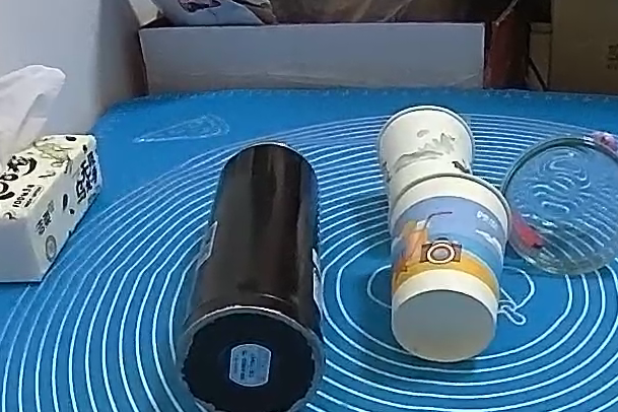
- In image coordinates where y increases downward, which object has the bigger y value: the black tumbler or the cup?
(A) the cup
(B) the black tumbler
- B
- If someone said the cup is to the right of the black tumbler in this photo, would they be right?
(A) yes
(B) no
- A
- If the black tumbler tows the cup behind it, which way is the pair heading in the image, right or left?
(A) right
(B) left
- B
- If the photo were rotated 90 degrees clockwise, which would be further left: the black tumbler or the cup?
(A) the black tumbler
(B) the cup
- A
